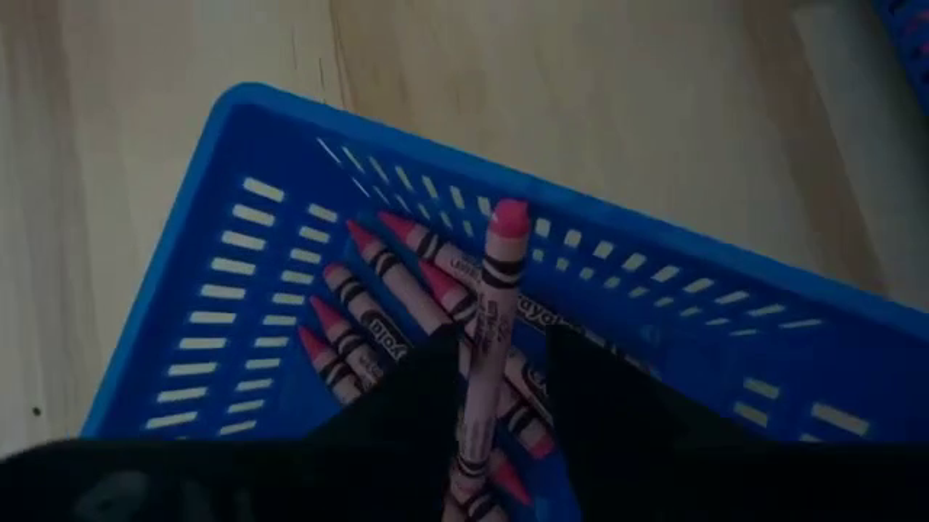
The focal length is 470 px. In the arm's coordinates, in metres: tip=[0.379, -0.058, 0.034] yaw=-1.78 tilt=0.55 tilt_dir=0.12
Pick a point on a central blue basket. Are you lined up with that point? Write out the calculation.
Central blue basket: pixel (276, 173)
Going straight down, the gripper lands at: (510, 347)
Error right in the image: about -0.056 m
Error up in the image: about 0.044 m
Image right, in the arm's axes = (cos(yaw), sin(yaw)) = (cos(-1.78), sin(-1.78)) = (-0.208, -0.978)
Image up, in the arm's axes = (-sin(yaw), cos(yaw)) = (0.978, -0.208)
Move = error right * image right + error up * image up = -0.056 * (-0.208, -0.978) + 0.044 * (0.978, -0.208) = (0.055, 0.046) m
Goal = tip + move = (0.379, -0.058) + (0.055, 0.046) = (0.434, -0.012) m
Distance to move = sqrt(0.055^2 + 0.046^2) = 0.072 m
Lined up (within 0.02 m)? 0.072 >= 0.02, so no
